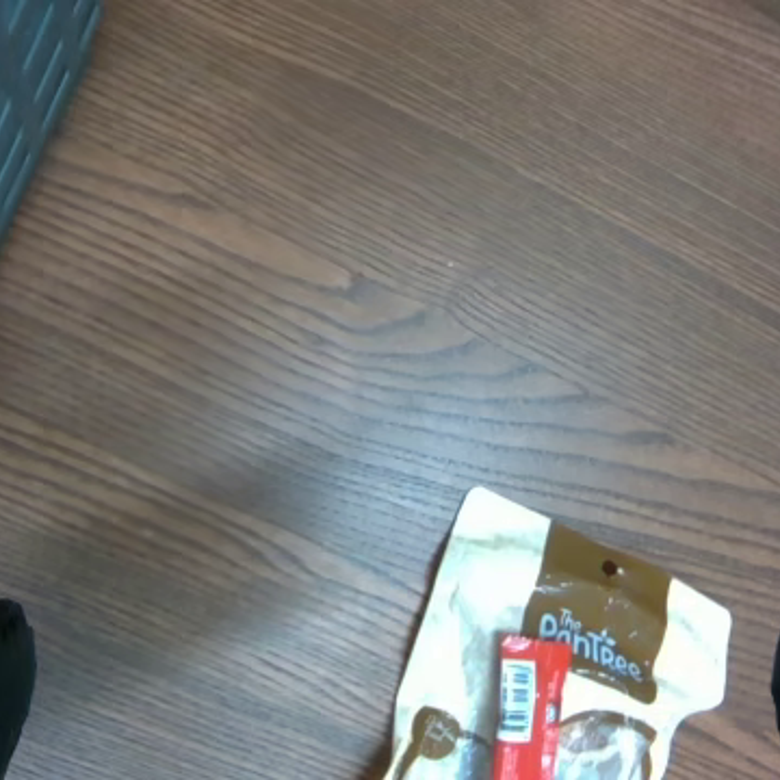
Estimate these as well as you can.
How far apart sideways are the gripper tips and the packet at (531, 581), and in what direction, in mm? Answer: 65 mm right
camera to the packet at (531, 581) distance pls
Measure in mm. Answer: 324 mm
